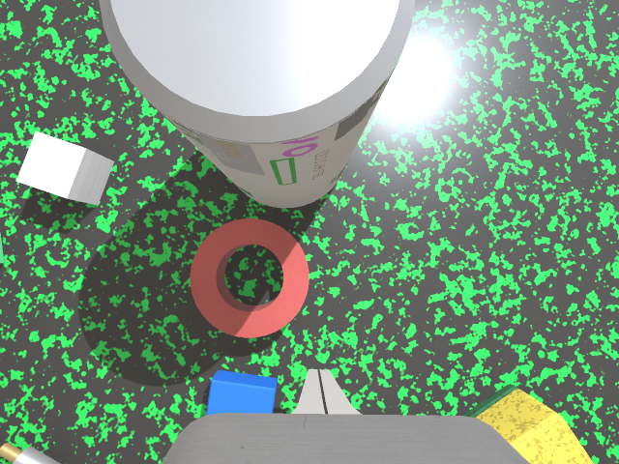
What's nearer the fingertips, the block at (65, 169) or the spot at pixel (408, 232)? the spot at pixel (408, 232)
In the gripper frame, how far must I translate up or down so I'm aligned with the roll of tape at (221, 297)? up: 3.0 centimetres
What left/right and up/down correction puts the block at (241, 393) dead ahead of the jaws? left: 3.5 centimetres and down: 1.6 centimetres
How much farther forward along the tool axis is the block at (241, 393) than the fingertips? 2.4 centimetres
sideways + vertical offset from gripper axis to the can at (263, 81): left: 1.5 centimetres and up: 8.9 centimetres
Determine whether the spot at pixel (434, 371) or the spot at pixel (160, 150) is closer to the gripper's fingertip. the spot at pixel (434, 371)
